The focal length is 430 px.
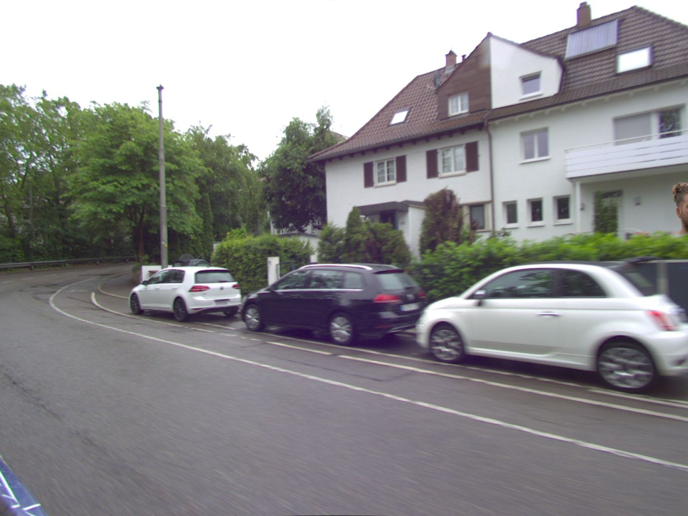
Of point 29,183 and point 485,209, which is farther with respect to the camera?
point 29,183

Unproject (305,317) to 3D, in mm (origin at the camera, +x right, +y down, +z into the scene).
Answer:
(-749, 1136, 8367)

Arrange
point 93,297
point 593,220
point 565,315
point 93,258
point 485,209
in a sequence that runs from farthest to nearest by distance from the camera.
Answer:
1. point 93,258
2. point 93,297
3. point 485,209
4. point 593,220
5. point 565,315

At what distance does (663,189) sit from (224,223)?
1528 inches

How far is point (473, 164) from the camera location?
1936 centimetres

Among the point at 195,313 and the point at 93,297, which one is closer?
the point at 195,313

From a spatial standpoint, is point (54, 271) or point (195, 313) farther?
point (54, 271)

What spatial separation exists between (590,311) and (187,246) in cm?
2585

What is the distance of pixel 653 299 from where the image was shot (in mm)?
5059

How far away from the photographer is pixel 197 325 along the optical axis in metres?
11.3

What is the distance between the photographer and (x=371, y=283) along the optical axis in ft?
24.9

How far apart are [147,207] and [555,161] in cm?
2097

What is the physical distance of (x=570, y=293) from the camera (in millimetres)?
5398

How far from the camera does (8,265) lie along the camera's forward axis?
1521 inches

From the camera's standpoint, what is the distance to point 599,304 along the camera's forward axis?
17.1 ft

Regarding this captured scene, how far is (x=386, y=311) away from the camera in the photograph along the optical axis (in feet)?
24.0

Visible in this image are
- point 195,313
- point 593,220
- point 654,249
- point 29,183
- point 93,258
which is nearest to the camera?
point 654,249

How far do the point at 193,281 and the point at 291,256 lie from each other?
951 cm

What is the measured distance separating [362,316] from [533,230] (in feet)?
42.0

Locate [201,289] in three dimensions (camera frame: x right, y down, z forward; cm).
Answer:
(-376, 82, 1128)

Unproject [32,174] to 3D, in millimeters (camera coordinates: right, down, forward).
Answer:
(-28404, -7414, 38615)

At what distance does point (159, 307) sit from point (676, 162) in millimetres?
16539

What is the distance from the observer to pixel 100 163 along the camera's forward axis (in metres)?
23.5
